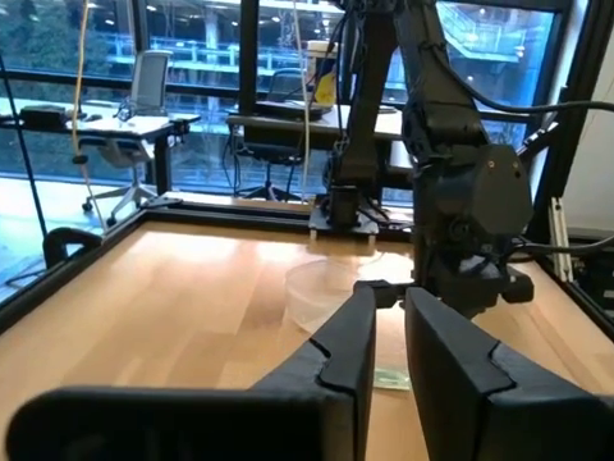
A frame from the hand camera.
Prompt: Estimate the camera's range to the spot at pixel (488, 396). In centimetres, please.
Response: 5.5 centimetres

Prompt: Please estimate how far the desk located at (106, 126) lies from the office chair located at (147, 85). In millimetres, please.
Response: 936 millimetres

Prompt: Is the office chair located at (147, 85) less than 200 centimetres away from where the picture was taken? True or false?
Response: false

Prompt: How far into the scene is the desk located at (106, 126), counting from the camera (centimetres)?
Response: 192.4 centimetres

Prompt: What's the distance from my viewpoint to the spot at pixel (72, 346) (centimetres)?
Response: 45.1 centimetres

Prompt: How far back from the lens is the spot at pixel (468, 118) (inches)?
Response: 16.2 inches

